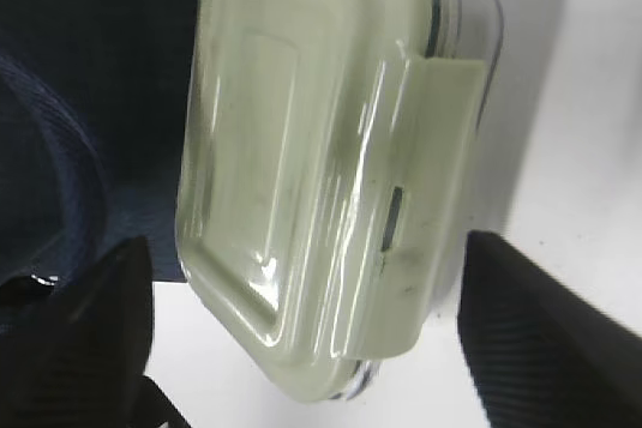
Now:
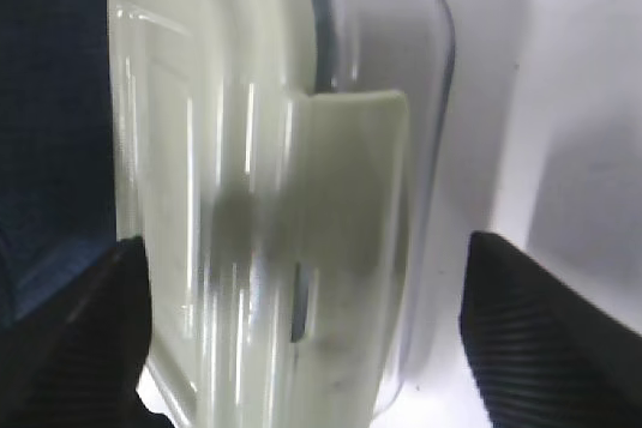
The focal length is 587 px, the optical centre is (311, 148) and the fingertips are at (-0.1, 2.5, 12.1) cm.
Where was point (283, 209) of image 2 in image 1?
[394, 144]
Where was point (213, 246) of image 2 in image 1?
[316, 178]
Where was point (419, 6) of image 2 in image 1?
[477, 4]
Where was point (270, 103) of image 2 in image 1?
[391, 63]
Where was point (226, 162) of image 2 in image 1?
[341, 109]
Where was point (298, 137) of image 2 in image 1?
[412, 89]
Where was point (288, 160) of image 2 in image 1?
[402, 106]
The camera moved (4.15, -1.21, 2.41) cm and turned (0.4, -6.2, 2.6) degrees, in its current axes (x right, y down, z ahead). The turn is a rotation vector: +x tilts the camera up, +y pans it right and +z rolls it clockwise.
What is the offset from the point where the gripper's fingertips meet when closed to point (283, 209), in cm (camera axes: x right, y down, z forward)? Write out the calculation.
Match in image 1: (394, 144)
Lens distortion: small
With the camera's turn undone = (394, 144) rotated by (-0.4, 6.2, -2.6) degrees = (460, 143)
Shift in x = 460 − 283 = 177 px
Pixels from centre = 460 − 311 = 149 px
Depth = (focal length × move right − pixels from centre × move ahead) ÷ shift = (587 × 4.15 − 149 × 2.41) ÷ 177 = (2436.05 − 359.09) ÷ 177 = 2076.96 ÷ 177 = 11.7 cm
Right of the camera = (x − centre x) × depth ÷ focal length = (283 − 311) × 11.7 ÷ 587 = -0.6 cm
Down from the camera = (y − centre y) × depth ÷ focal length = (209 − 148) × 11.7 ÷ 587 = 1.2 cm
Offset = (right, down, depth) − fingertips = (-0.6, 1.2, 11.7) − (-0.1, 2.5, 12.1) = (-0.5, -1.3, -0.4) cm
Between the fingers? maybe
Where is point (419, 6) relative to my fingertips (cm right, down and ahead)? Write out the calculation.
Match in image 1: (477, 4)
Lens distortion: small
With the camera's turn undone = (477, 4) rotated by (-0.4, 6.2, -2.6) degrees = (541, -6)
Shift in x = 541 − 419 = 122 px
Pixels from centre = 541 − 311 = 230 px
Depth = (focal length × move right − pixels from centre × move ahead) ÷ shift = (587 × 4.15 − 230 × 2.41) ÷ 122 = (2436.05 − 554.3) ÷ 122 = 1881.75 ÷ 122 = 15.4 cm
Right of the camera = (x − centre x) × depth ÷ focal length = (419 − 311) × 15.4 ÷ 587 = 2.8 cm
Down from the camera = (y − centre y) × depth ÷ focal length = (6 − 148) × 15.4 ÷ 587 = -3.7 cm
Offset = (right, down, depth) − fingertips = (2.8, -3.7, 15.4) − (-0.1, 2.5, 12.1) = (2.9, -6.2, 3.3) cm
Between the fingers? no
